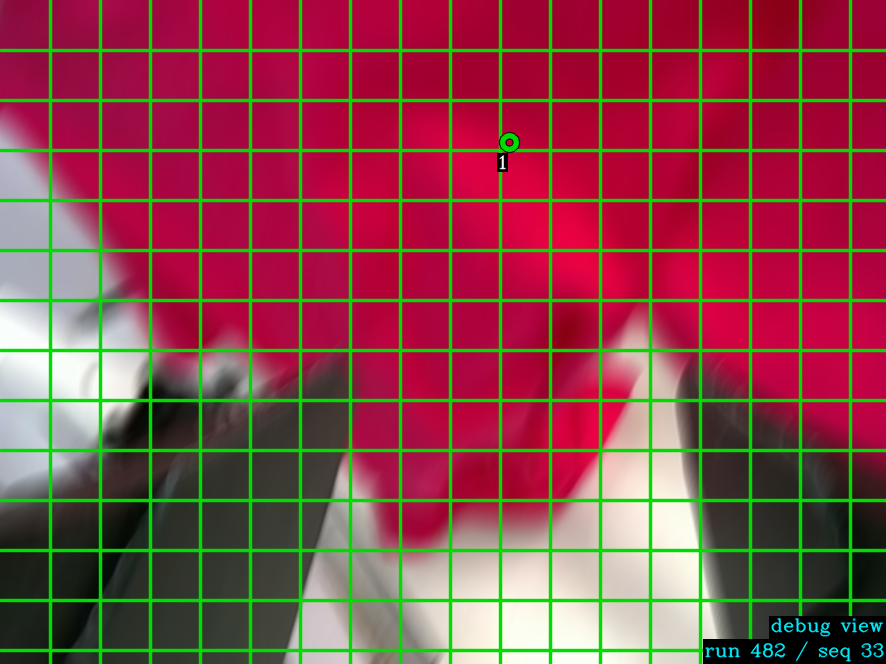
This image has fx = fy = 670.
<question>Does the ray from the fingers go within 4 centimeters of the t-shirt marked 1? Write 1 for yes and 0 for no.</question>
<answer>1</answer>
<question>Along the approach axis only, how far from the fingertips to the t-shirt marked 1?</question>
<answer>12.2 centimeters</answer>
